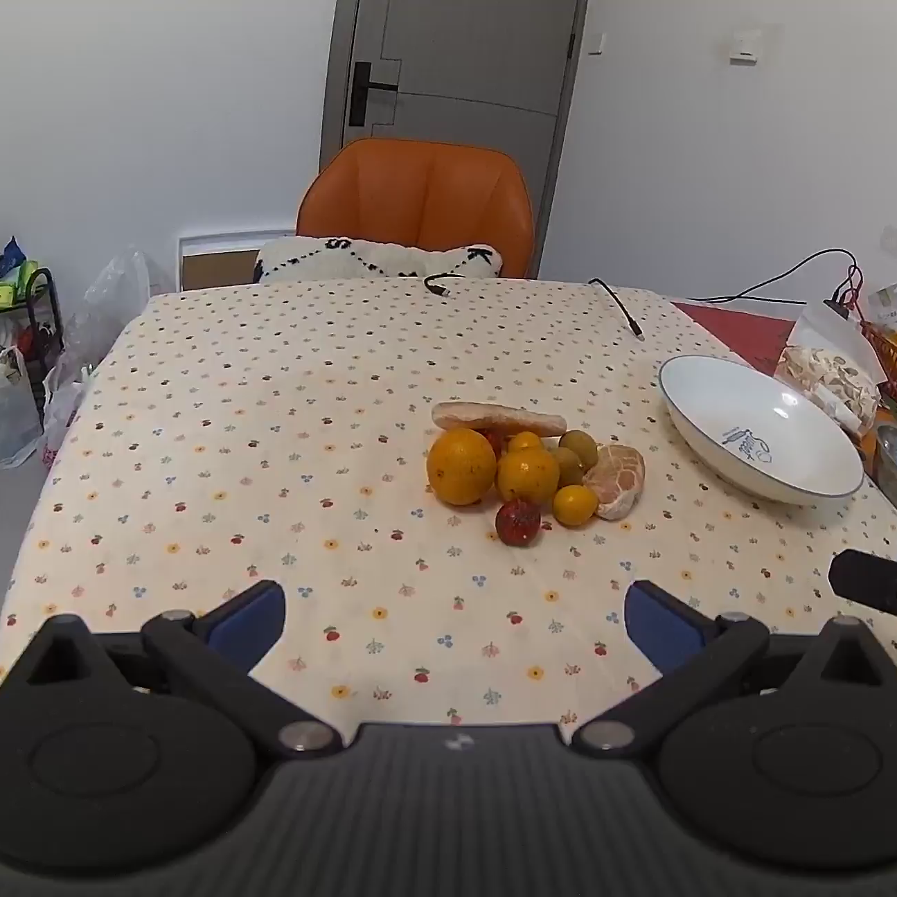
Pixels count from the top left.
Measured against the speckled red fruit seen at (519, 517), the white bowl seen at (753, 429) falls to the right in the image.
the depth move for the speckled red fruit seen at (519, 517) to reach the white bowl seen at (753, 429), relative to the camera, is farther
